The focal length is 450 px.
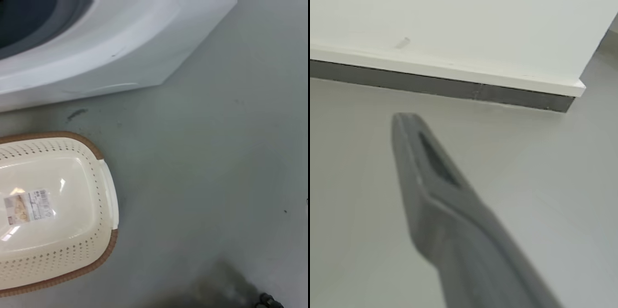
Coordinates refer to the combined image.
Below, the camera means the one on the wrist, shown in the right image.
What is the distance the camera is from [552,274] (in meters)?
0.73

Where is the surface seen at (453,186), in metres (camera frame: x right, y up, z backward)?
(-0.002, -0.006, -0.095)

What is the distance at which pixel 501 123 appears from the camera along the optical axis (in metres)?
0.97

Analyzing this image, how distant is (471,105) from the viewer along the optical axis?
0.99m

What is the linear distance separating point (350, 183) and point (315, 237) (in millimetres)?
121

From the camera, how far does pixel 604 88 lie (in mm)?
1226

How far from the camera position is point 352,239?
25.44 inches

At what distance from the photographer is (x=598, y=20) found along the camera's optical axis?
92.8 cm

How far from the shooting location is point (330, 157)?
2.434 feet

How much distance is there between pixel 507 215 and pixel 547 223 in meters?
0.06

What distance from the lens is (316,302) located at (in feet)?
1.83

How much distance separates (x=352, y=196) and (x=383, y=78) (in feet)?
1.00

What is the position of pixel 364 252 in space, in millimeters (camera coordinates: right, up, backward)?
(-133, -138, -641)

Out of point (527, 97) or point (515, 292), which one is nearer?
point (515, 292)

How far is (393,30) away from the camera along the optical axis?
2.770 feet

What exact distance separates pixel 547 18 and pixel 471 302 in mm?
875

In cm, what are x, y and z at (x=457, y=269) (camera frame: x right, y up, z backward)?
(-0.2, -2.0, -8.6)

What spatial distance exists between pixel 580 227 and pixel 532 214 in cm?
7.5

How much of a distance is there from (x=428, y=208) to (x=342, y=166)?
2.198 ft
